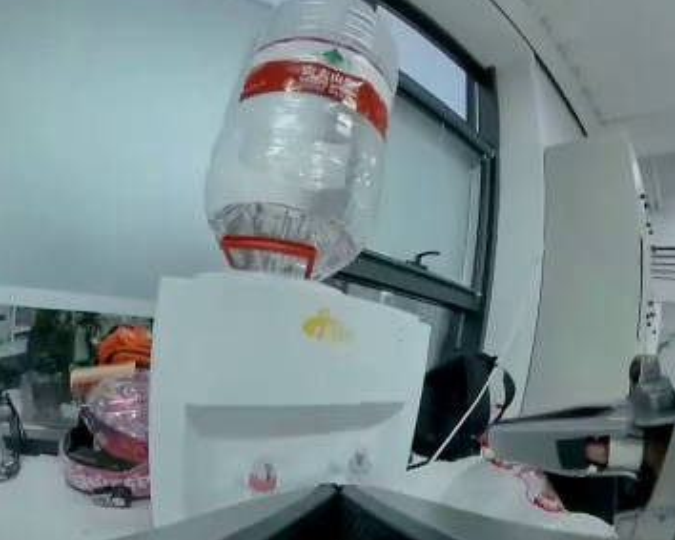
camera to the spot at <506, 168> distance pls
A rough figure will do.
1436 mm

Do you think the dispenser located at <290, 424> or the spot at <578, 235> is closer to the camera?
the dispenser located at <290, 424>

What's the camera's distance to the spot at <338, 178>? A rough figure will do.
340 mm

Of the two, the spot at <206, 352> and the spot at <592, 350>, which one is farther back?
the spot at <592, 350>

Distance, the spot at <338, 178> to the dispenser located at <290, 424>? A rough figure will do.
270 mm

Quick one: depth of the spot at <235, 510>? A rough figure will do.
69 mm

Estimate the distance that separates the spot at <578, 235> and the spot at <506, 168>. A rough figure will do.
547 mm

